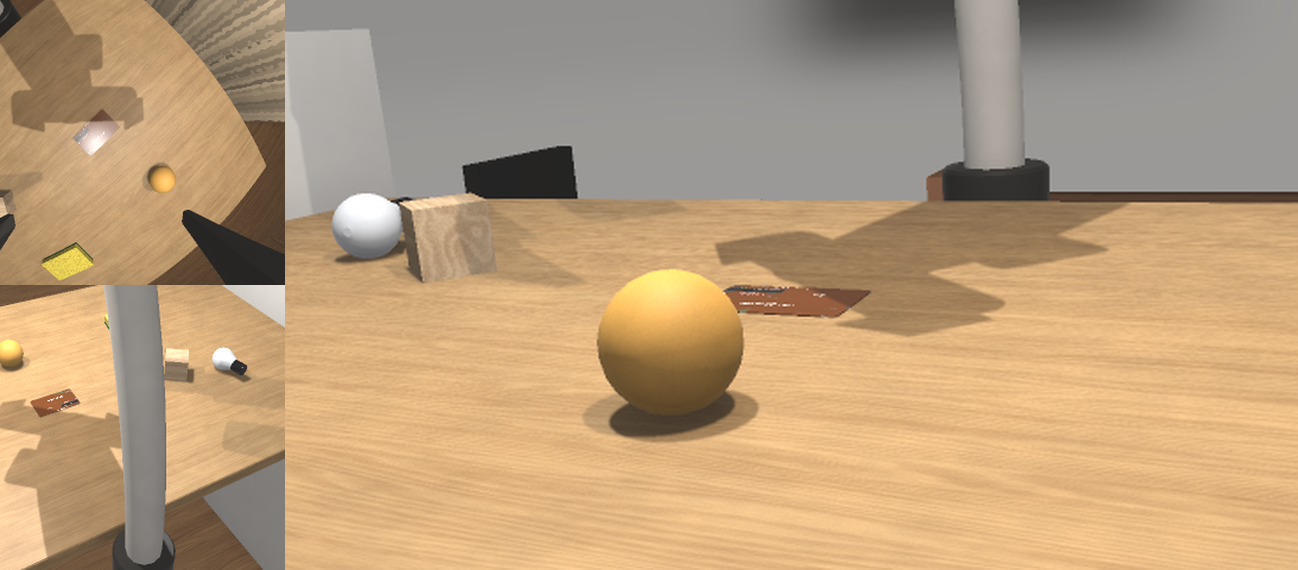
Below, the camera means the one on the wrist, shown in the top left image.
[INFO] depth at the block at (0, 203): 11.9 inches
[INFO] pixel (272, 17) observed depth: 13.9 inches
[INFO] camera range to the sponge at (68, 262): 14.9 inches
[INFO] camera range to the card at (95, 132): 15.1 inches
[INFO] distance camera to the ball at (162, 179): 14.8 inches
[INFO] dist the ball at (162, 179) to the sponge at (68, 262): 11.6 inches
